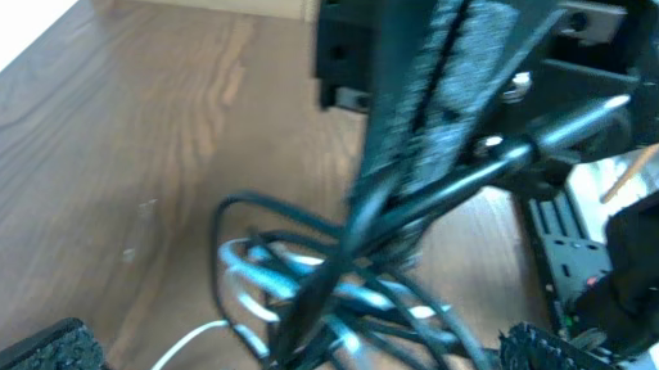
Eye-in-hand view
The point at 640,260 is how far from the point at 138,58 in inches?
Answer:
26.7 inches.
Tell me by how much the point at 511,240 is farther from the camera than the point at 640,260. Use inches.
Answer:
7.0 inches.
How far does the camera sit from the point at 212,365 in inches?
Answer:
13.8 inches.
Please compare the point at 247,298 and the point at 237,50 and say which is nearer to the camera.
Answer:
The point at 247,298.
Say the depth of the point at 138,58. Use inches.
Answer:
25.6 inches.
